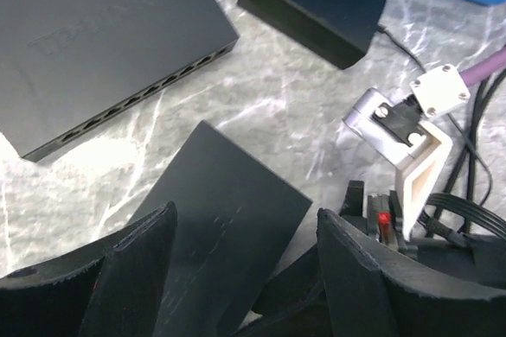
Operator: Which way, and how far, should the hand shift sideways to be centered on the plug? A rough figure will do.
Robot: right: 2 inches
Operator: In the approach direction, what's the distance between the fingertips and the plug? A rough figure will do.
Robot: 7 inches
